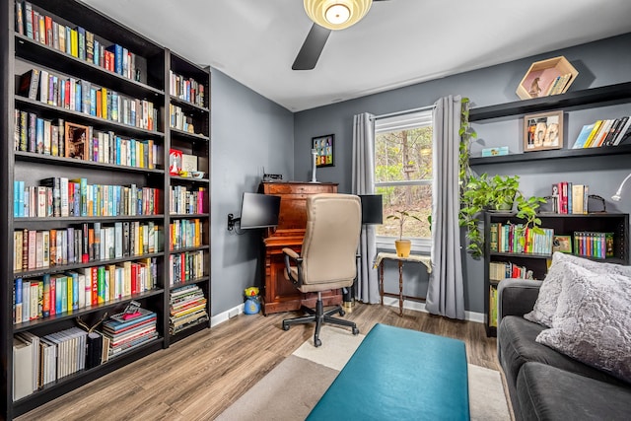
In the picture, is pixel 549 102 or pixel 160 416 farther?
pixel 549 102

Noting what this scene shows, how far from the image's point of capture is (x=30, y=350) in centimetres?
156

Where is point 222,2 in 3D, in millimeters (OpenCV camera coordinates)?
(-651, -1454, 1866)

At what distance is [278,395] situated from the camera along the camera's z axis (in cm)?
164

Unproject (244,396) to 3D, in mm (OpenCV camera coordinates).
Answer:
(-439, 1144, 1640)

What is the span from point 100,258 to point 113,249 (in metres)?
0.10

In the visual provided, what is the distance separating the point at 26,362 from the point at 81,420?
1.58 feet

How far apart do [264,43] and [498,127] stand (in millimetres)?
2402

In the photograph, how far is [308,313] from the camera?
2.95 metres

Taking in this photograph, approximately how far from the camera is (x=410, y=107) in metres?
3.16

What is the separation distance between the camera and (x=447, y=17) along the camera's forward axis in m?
2.00

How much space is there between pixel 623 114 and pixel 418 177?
1715 mm

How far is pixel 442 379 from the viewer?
1.06 metres

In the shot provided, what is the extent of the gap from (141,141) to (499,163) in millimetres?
3346

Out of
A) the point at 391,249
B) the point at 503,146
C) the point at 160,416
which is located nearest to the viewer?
the point at 160,416

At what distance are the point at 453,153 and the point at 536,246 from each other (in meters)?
1.13

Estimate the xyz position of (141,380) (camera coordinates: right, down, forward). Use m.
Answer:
(-1.19, 1.16, 1.82)

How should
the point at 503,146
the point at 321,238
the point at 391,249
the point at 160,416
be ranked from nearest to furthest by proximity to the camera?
the point at 160,416
the point at 321,238
the point at 503,146
the point at 391,249

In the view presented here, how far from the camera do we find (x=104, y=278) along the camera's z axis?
1942mm

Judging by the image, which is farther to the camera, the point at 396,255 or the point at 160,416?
the point at 396,255

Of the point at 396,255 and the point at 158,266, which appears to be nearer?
the point at 158,266

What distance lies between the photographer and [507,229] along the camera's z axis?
2.44 m

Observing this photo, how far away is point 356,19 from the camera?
1452 mm
